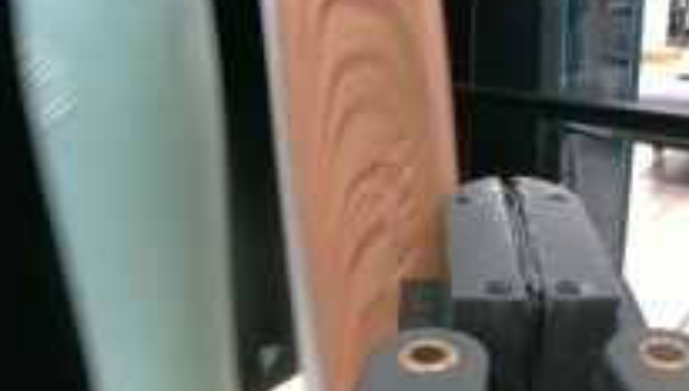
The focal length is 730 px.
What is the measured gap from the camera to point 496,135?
148.8 centimetres

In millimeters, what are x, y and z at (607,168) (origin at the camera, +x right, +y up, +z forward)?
(763, 79, 2025)

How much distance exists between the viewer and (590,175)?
77.21 inches

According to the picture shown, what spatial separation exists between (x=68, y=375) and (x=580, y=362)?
1300 mm

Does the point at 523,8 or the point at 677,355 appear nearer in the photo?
the point at 677,355

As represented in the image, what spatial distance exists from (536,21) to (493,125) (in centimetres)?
23.0

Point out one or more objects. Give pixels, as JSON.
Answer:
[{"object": "teal handle", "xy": [108, 155]}, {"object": "wooden handle", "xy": [359, 121]}]

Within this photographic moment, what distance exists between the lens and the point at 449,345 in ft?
0.240

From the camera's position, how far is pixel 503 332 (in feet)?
0.263

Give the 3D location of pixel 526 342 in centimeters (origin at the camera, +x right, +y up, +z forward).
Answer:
(2.1, -1.7, 8.0)

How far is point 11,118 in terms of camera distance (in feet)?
3.674

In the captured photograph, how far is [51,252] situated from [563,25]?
41.59 inches

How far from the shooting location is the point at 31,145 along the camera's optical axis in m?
1.147

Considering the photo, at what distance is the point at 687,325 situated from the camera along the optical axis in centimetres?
198.9

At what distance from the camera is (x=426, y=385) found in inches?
2.64

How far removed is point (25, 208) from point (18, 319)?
0.173m
